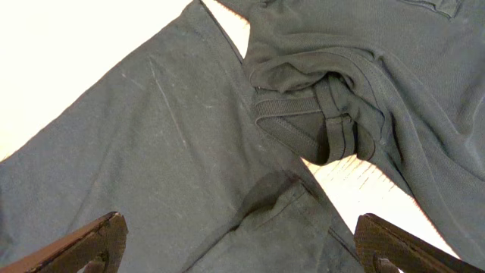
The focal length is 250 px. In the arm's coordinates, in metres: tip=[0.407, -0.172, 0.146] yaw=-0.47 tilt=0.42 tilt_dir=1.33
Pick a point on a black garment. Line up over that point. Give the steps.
Black garment: at (369, 64)
Spot straight below the gripper: (256, 167)
Offset right in the image: about 0.092 m
Offset up in the image: about 0.090 m
Image right, in the arm's axes = (cos(yaw), sin(yaw)) = (cos(-0.47), sin(-0.47)) = (0.892, -0.453)
Image up, in the arm's axes = (-sin(yaw), cos(yaw)) = (0.453, 0.892)
Move = offset right * image right + offset up * image up = 0.092 * (0.892, -0.453) + 0.090 * (0.453, 0.892) = (0.123, 0.039) m
New position = tip + move = (0.407, -0.172) + (0.123, 0.039) = (0.530, -0.133) m
Length of the move = sqrt(0.123^2 + 0.039^2) = 0.129 m
Lined up before the move (within 0.02 m)? 0.129 >= 0.02, so no
